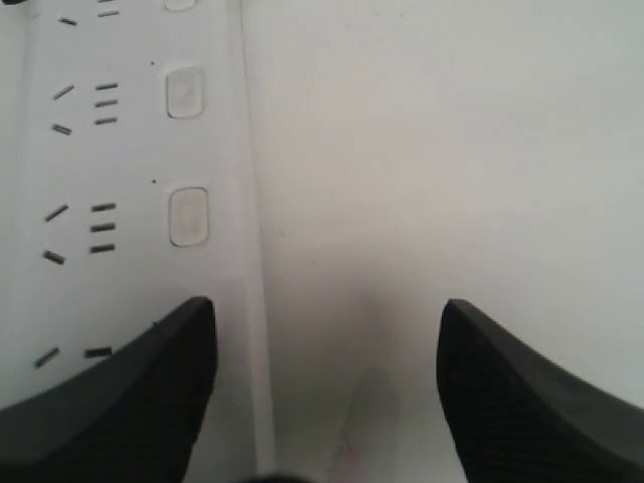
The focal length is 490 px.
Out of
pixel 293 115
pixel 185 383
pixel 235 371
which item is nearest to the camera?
pixel 185 383

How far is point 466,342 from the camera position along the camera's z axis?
10.1cm

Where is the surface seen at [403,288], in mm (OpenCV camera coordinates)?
(27, 22, 163)

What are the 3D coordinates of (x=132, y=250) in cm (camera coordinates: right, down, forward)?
(-5.4, 0.8, 14.3)

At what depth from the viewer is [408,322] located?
159 millimetres

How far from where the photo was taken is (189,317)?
0.10 m

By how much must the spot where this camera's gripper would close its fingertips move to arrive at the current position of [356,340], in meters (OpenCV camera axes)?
(0.010, 0.005, 0.038)

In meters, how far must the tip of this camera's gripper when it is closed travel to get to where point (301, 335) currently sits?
0.04

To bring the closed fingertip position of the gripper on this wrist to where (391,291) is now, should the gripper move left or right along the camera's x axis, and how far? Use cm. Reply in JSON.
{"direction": "right", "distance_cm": 2.2}

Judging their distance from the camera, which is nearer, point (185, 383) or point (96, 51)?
point (185, 383)

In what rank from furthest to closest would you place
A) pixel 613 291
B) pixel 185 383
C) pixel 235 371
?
pixel 613 291 → pixel 235 371 → pixel 185 383

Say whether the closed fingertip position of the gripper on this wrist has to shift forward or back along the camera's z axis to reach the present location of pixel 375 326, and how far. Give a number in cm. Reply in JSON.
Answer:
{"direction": "forward", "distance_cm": 3.9}

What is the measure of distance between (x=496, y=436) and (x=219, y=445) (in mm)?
72

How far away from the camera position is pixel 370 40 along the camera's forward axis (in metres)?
0.19

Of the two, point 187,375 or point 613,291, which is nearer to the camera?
point 187,375

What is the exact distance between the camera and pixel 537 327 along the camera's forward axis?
157 mm

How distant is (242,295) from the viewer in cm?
13.9

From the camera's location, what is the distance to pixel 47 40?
0.17 metres

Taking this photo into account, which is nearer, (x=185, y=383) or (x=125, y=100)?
(x=185, y=383)

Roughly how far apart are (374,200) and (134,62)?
9.2cm

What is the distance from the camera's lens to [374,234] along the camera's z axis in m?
0.17

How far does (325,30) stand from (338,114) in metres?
0.04

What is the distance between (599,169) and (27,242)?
0.605 ft

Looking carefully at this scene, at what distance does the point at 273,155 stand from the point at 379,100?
0.146 feet

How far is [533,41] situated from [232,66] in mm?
112

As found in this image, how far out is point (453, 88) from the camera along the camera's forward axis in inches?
7.24

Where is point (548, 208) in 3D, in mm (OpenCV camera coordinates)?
(77, -4, 168)
